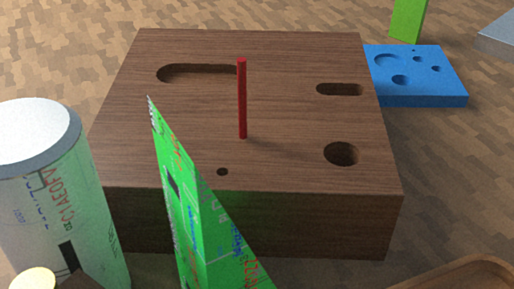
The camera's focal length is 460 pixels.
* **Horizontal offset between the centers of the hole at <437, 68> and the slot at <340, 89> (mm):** 161
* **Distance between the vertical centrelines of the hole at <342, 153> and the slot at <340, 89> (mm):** 72
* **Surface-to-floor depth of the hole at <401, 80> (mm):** 9
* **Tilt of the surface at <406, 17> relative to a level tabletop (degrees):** 90
